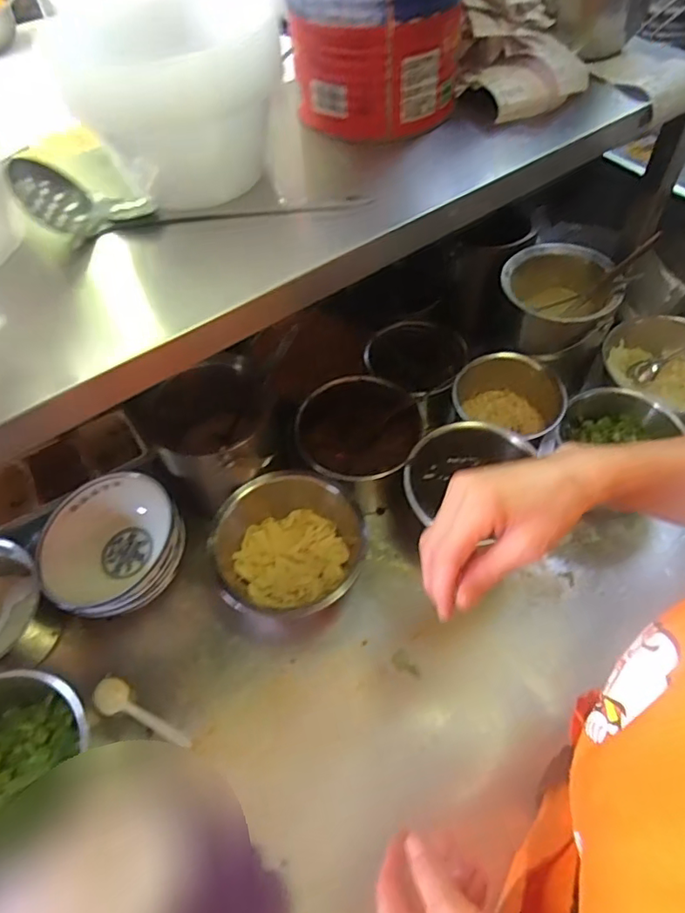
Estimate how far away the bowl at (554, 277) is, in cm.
74.5
